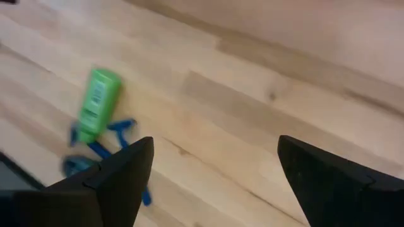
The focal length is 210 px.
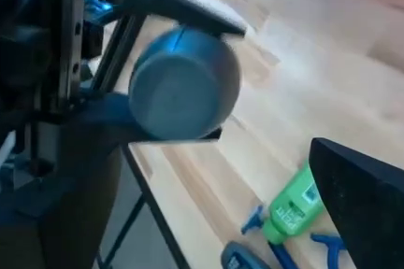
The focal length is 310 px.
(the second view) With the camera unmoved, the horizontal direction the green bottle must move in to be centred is left.
